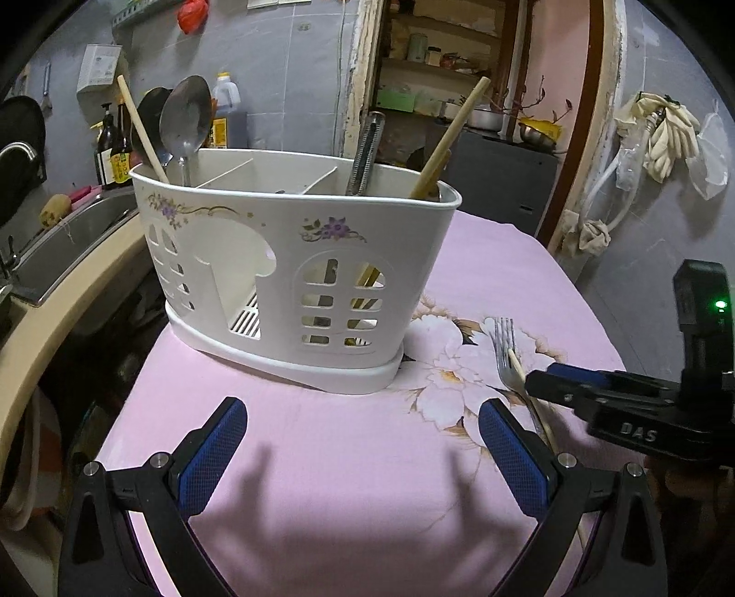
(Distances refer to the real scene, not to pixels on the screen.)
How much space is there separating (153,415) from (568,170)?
3.626ft

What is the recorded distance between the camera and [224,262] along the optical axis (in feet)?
0.409

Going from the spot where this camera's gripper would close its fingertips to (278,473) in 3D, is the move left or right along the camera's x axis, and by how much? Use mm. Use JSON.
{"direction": "left", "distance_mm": 46}

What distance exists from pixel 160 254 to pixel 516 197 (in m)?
1.260

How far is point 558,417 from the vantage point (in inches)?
6.78

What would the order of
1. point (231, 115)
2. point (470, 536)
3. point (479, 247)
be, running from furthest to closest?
point (231, 115) → point (479, 247) → point (470, 536)

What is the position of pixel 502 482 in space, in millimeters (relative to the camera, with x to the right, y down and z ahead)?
(85, 99, 136)

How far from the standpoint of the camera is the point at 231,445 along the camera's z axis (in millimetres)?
90

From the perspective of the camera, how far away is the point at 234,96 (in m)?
0.469

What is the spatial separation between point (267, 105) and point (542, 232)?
3.167 ft

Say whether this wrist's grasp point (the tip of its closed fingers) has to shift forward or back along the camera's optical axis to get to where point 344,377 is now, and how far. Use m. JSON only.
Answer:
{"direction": "forward", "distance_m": 0.040}

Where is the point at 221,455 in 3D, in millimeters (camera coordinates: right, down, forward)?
(-49, 47, 81)

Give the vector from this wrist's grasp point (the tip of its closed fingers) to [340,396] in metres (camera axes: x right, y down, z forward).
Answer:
(-0.015, 0.014, 0.048)

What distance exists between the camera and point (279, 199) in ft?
0.304

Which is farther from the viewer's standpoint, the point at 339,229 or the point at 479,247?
the point at 479,247

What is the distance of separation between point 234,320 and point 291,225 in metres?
0.078

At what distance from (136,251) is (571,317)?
1.894 ft

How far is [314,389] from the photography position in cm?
17.9

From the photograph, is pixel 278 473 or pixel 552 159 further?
pixel 552 159

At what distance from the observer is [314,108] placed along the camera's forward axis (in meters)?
0.561

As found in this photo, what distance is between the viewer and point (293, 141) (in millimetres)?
620

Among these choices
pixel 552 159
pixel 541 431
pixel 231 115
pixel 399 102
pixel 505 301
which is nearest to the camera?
pixel 541 431

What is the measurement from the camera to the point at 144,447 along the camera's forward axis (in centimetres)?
12.4

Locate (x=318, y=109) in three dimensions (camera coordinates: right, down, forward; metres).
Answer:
(-0.112, -0.530, 0.563)

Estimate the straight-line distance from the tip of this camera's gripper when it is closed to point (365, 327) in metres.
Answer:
0.036

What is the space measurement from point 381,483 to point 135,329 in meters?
0.791

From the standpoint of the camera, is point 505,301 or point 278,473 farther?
point 505,301
